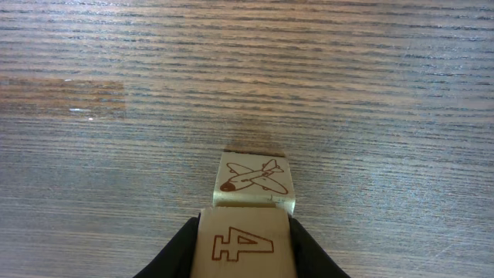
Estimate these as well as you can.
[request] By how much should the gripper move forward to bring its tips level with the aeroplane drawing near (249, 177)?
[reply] 0.013m
